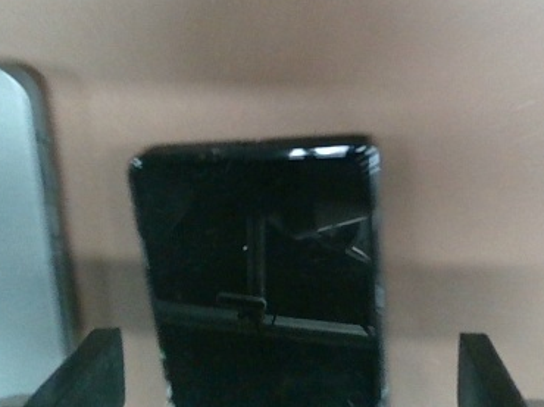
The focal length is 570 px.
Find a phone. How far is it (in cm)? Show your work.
Pixel: (258, 231)
Endpoints: (156, 319), (381, 311)
Size in the image = √((381 − 156)² + (319 − 311)²) = 225 px
True size ≈ 7.0 cm
Depth = focal length × true size / size in the image = 570 × 7.0 / 225 = 17.7 cm
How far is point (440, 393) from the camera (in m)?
0.19
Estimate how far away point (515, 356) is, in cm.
18.8
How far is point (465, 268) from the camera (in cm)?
17.8
